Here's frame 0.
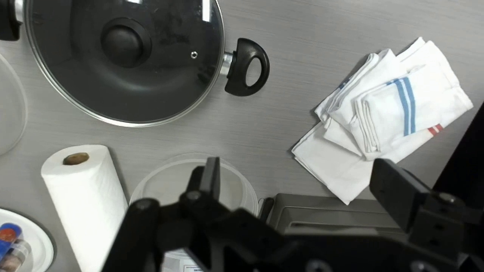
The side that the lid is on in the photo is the left.
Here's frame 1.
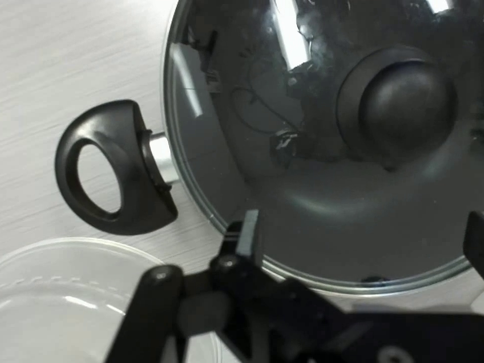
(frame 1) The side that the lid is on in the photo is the right.
